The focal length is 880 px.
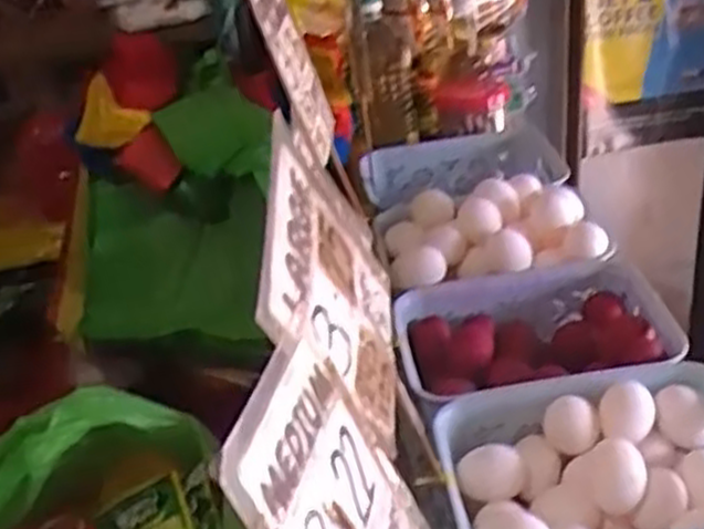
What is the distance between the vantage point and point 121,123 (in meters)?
1.114

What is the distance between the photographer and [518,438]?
2.407 ft

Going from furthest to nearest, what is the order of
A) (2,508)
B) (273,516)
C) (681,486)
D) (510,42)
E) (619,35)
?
1. (619,35)
2. (510,42)
3. (2,508)
4. (681,486)
5. (273,516)

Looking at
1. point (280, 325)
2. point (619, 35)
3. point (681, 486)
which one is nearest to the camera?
point (280, 325)

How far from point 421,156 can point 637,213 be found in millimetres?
891

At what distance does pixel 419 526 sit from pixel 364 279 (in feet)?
0.514

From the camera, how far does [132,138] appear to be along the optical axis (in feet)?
3.698

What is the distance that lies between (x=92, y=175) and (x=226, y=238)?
0.672ft

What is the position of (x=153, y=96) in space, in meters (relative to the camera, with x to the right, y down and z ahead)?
(-0.257, -0.217, 1.142)

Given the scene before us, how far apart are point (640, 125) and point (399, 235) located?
94.6 centimetres

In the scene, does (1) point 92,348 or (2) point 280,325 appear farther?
(1) point 92,348

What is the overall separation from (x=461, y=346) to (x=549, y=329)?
10.4cm

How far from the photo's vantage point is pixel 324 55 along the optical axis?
1.164m

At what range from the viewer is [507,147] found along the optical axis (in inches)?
48.14

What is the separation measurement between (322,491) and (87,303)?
101.1 centimetres

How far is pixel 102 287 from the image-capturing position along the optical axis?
1.327m

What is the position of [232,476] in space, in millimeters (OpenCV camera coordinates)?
(-48, 85, 357)

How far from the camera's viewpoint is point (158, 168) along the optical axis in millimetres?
1107

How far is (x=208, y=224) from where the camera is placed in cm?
118.3

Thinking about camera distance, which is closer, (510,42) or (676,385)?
(676,385)

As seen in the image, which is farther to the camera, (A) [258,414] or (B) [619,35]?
(B) [619,35]

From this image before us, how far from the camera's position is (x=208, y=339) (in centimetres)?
114.1

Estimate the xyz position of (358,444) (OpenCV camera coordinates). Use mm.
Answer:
(4, 97, 477)
